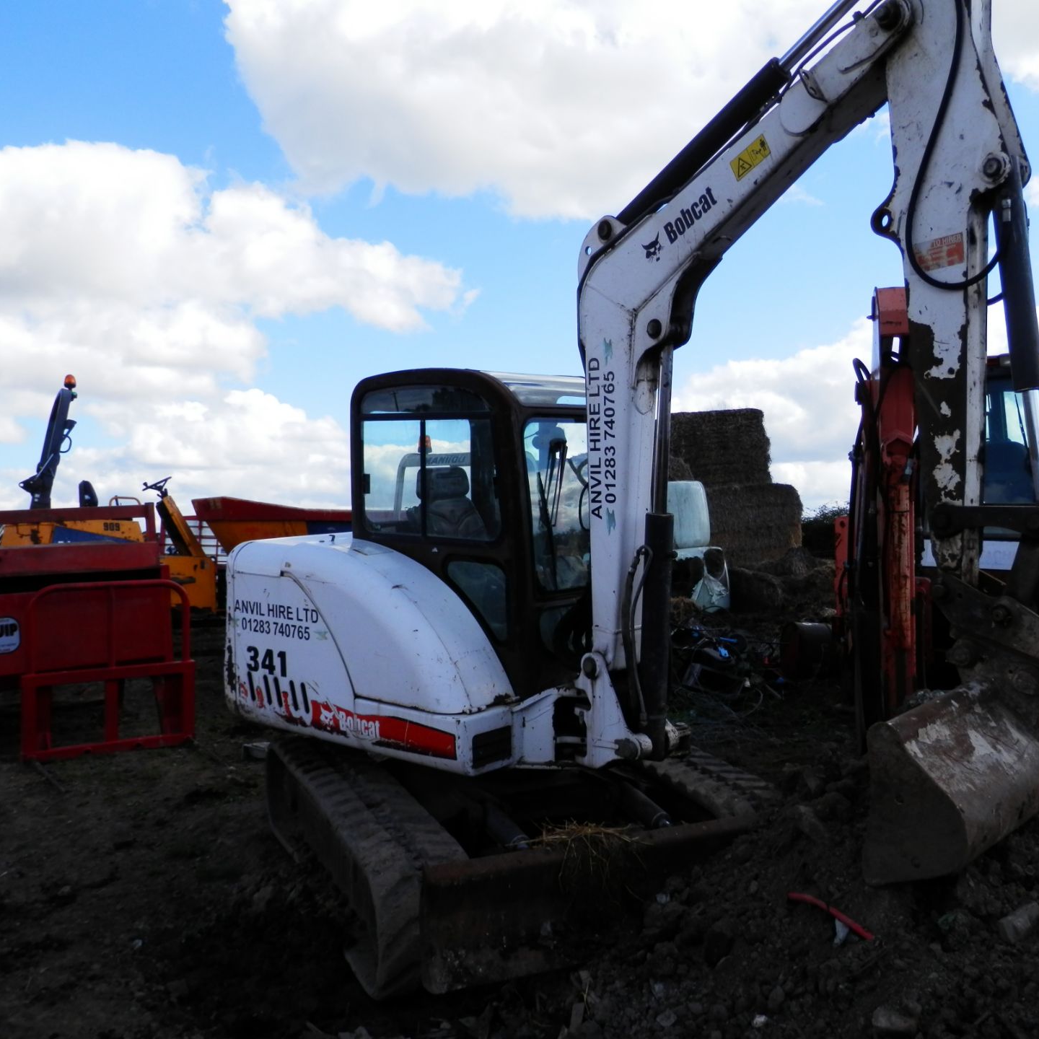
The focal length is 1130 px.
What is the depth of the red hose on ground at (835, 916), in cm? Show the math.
Opposite edges: (788, 892), (874, 937)
Physical size: about 30.0 cm
Apparent size = sqrt((874 - 788)^2 + (937 - 892)^2) = 97 px
Depth = focal length * physical size / apparent size = 1130 * 30.0 / 97 = 349.5 cm
